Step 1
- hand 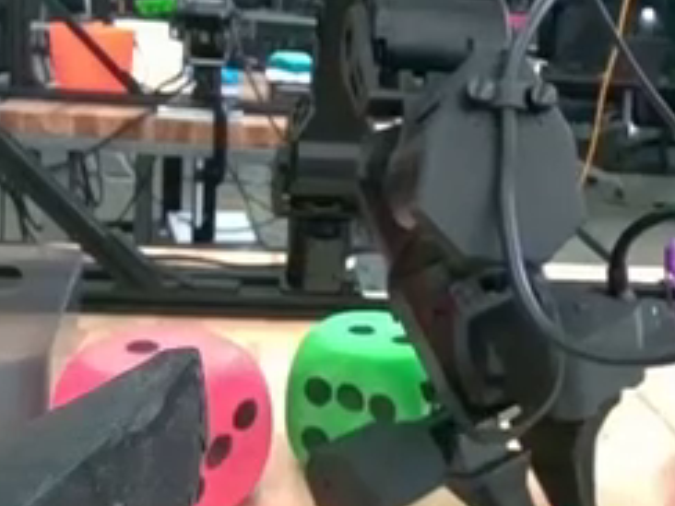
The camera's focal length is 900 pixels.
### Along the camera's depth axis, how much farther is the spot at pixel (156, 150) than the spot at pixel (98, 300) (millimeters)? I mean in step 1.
900 mm.

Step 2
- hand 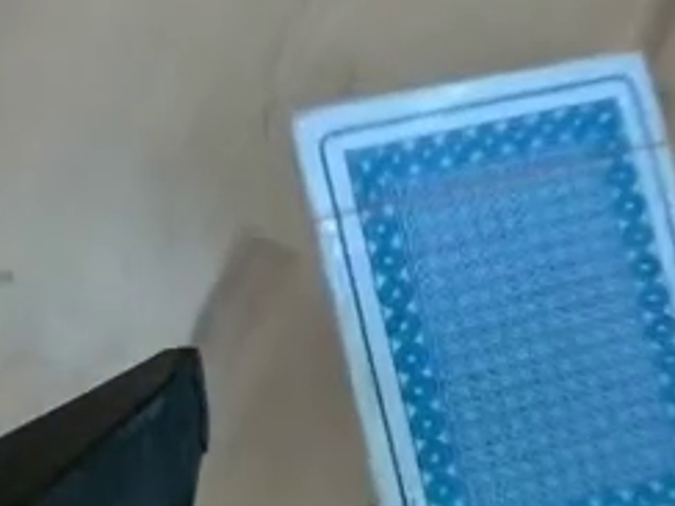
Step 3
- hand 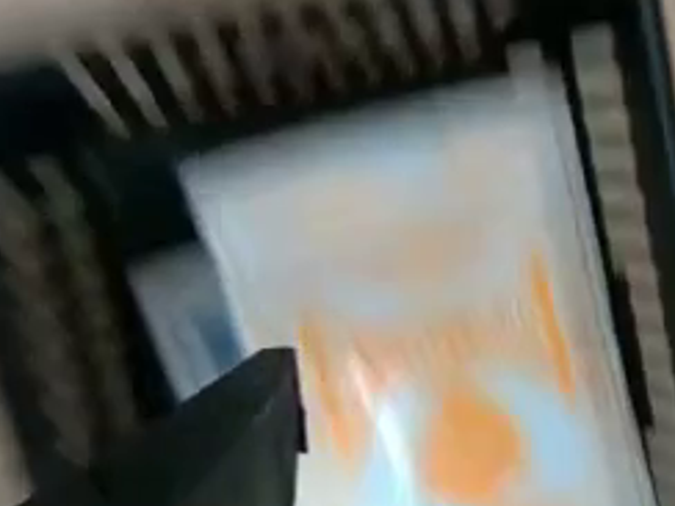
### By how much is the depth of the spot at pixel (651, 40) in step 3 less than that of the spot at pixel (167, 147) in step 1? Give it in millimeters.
1486 mm.

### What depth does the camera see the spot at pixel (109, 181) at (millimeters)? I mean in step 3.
145 mm.

